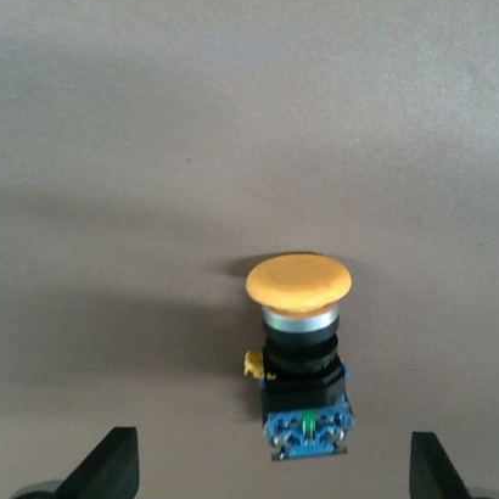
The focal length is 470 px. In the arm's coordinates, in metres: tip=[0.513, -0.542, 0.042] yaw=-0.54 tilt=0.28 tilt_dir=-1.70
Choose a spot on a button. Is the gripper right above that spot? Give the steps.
Button: pixel (298, 362)
Spot straight below the gripper: (271, 423)
Offset right in the image ≈ 0.012 m
Offset up in the image ≈ 0.027 m
Image right, in the arm's axes = (cos(yaw), sin(yaw)) = (cos(-0.54), sin(-0.54)) = (0.858, -0.514)
Image up, in the arm's axes = (-sin(yaw), cos(yaw)) = (0.514, 0.858)
Move = offset right × image right + offset up × image up = 0.012 × (0.858, -0.514) + 0.027 × (0.514, 0.858) = (0.024, 0.017) m
New position = tip + move = (0.513, -0.542) + (0.024, 0.017) = (0.537, -0.525) m
Distance to move = √(0.024² + 0.017²) = 0.029 m
Lined up (within 0.02 m)? 0.029 ≥ 0.02, so no
